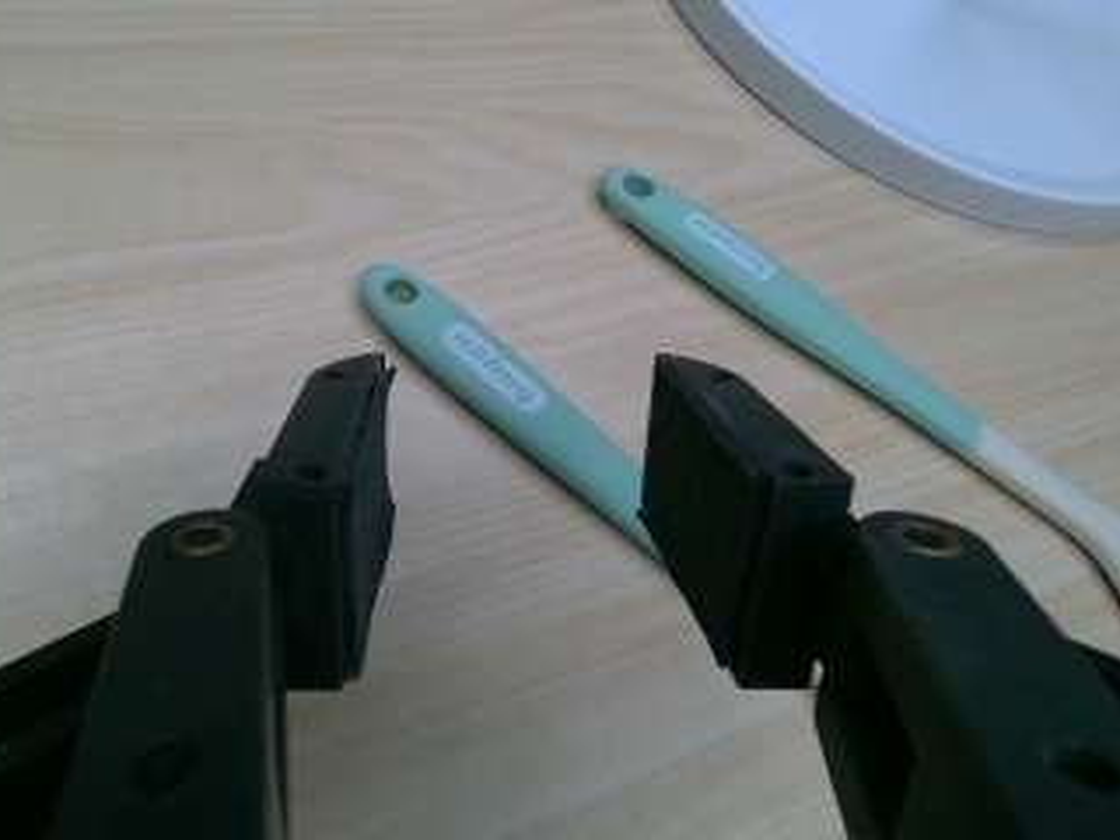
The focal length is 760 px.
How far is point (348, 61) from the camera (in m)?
0.191
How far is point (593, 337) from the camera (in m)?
0.169
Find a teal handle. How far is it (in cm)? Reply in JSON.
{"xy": [708, 246], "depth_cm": 17.9}
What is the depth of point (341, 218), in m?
0.169
